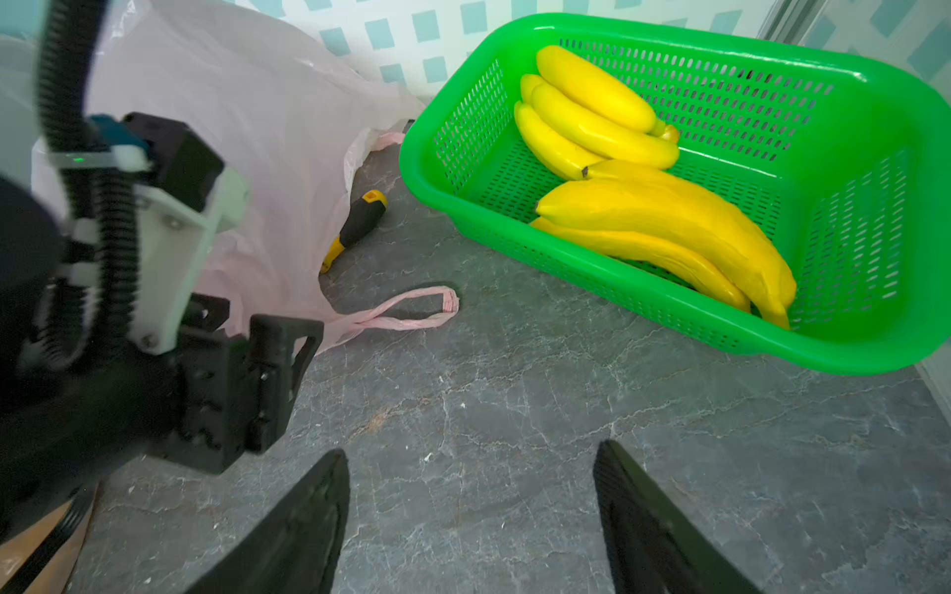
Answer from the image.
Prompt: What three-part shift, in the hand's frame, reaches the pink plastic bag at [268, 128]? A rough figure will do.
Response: 15 centimetres to the left, 8 centimetres up, 21 centimetres forward

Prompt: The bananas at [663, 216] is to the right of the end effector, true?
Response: Yes

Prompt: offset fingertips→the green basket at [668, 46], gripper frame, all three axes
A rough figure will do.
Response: 19 centimetres to the right, 14 centimetres up, 33 centimetres forward

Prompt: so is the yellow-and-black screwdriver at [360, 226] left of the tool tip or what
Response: Yes

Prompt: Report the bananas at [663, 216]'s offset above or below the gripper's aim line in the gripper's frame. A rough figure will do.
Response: 2 centimetres up

